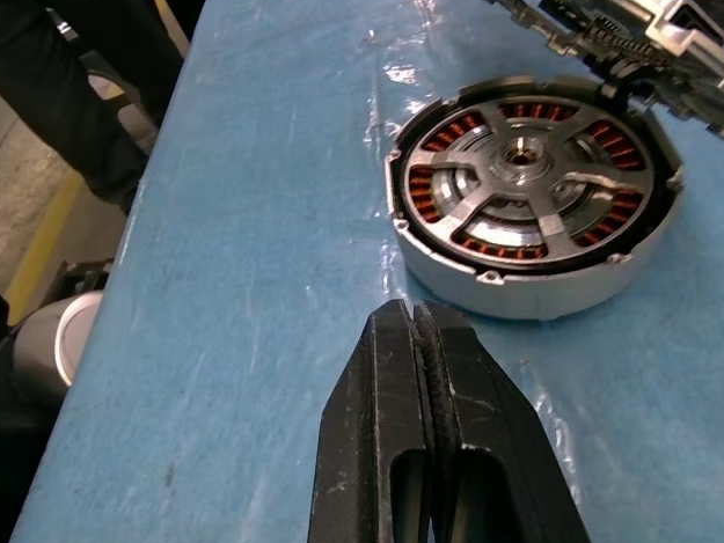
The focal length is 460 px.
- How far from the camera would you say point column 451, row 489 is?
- 6.2 centimeters
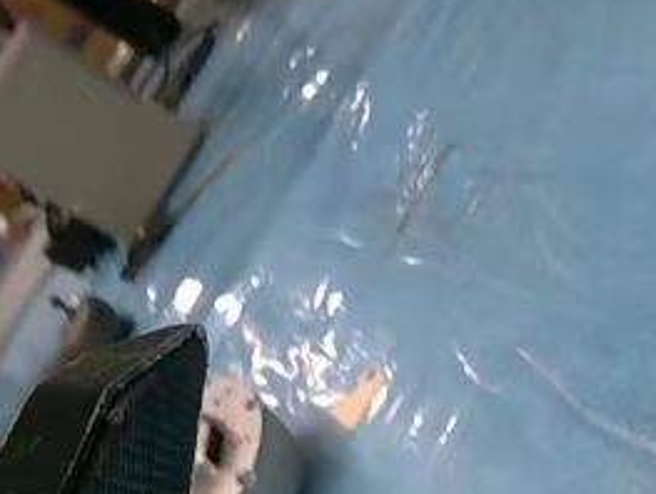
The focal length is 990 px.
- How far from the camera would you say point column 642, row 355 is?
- 23.8 centimeters
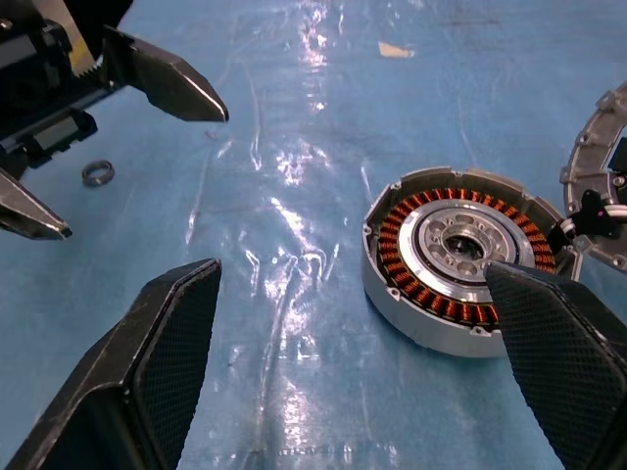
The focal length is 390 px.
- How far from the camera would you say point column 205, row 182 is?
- 24.7 centimeters
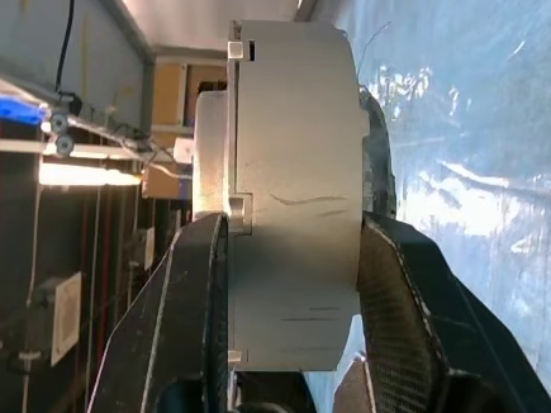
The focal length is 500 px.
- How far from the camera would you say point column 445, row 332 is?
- 6.6 centimeters
